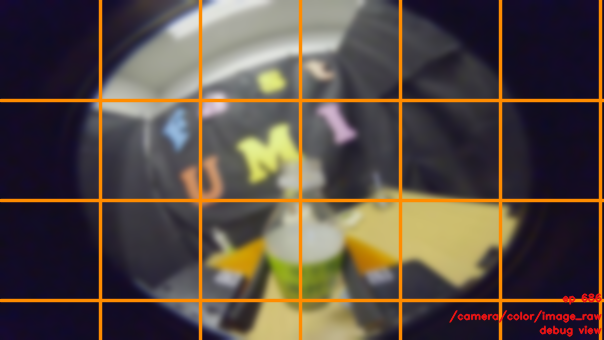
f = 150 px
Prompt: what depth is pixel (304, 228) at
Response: approx. 8.9 centimeters

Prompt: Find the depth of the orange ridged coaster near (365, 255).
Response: approx. 8.9 centimeters

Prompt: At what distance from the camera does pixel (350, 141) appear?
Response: approx. 83.9 centimeters

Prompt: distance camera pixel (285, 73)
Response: approx. 86.3 centimeters

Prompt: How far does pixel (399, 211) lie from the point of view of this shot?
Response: approx. 46.7 centimeters

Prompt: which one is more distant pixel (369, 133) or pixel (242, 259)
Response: pixel (369, 133)

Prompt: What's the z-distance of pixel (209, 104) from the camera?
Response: approx. 79.4 centimeters

